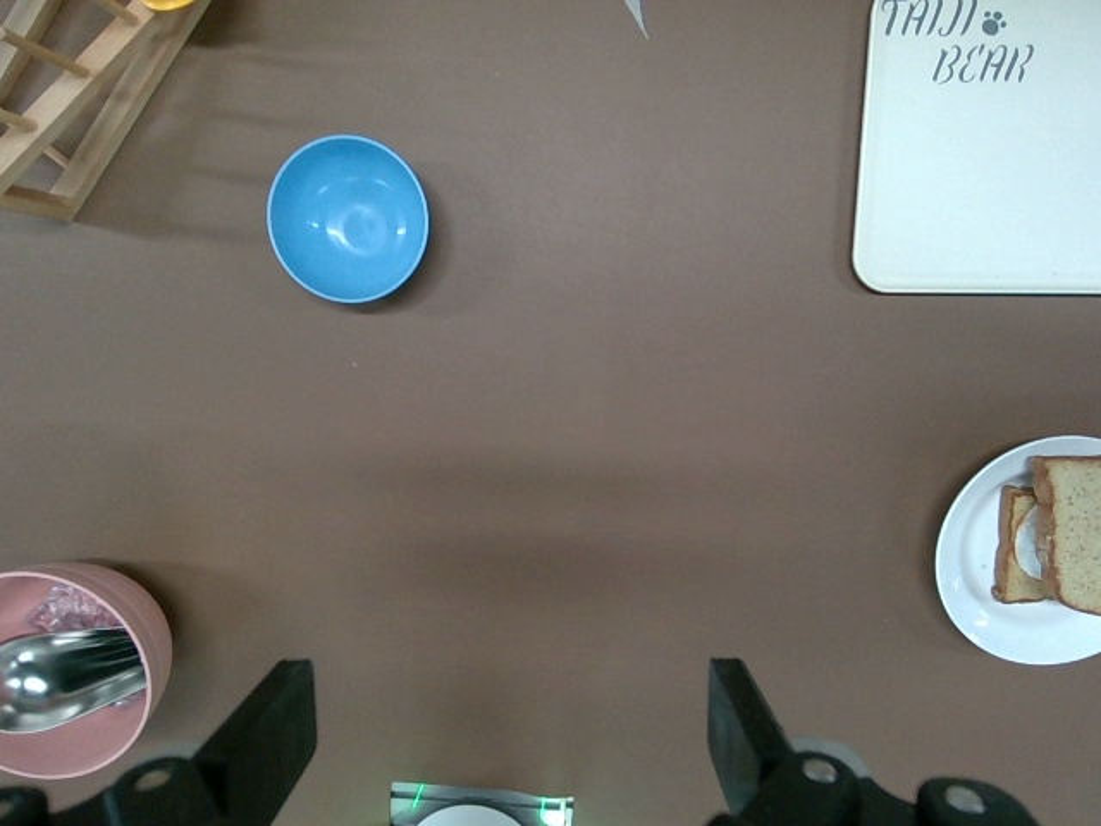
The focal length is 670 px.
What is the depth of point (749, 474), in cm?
63.5
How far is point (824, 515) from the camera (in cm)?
64.1
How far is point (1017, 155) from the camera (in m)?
0.58
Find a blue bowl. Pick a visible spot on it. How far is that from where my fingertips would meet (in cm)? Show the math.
Where the fingertips would meet: pixel (514, 672), depth ≈ 16.4 cm
Blue bowl: pixel (350, 221), depth ≈ 58.7 cm
Ahead = object depth - fingertip depth = 58.7 - 16.4 = 42.3 cm
Right of the fingertips ≈ -17.2 cm
Down from the fingertips ≈ -23.9 cm
Distance = √(ahead² + right² + down²) = √(42.3² + (-17.2)² + (-23.9)²) = 51.5 cm
